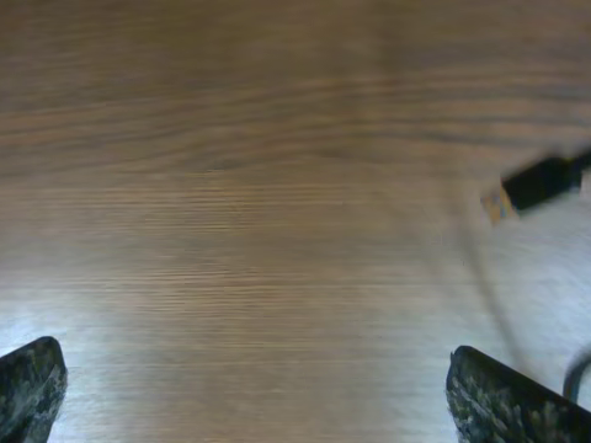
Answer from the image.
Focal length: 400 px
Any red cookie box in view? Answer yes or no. no
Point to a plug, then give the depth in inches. (541, 185), 8.0 inches
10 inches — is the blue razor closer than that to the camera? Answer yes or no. not visible
